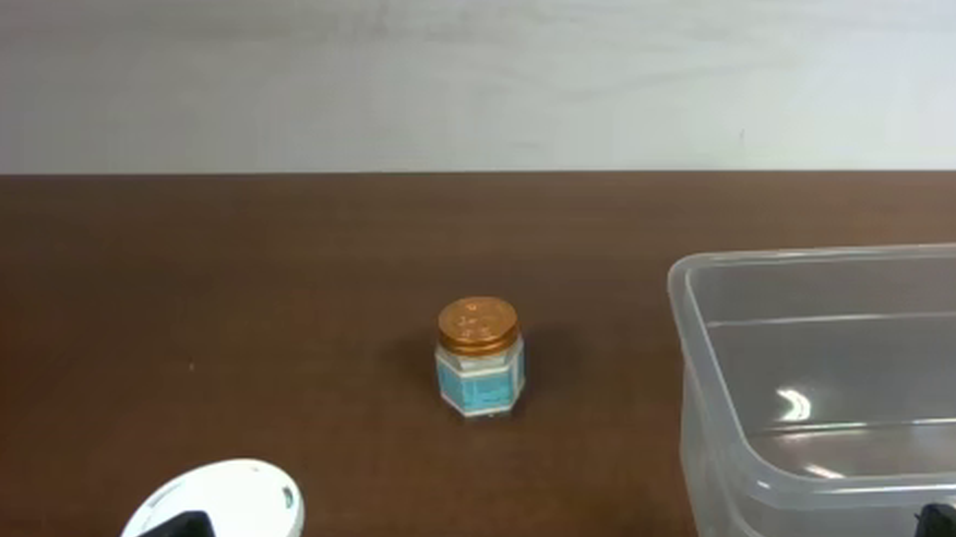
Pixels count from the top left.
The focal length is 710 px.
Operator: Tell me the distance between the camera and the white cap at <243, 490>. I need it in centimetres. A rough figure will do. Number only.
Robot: 16
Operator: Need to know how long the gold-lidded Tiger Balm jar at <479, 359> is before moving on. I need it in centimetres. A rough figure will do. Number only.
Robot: 6
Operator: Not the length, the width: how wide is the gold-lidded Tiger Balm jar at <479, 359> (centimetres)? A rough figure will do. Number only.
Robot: 4
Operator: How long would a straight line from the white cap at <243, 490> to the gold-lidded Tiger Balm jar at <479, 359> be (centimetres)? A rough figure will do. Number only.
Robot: 18
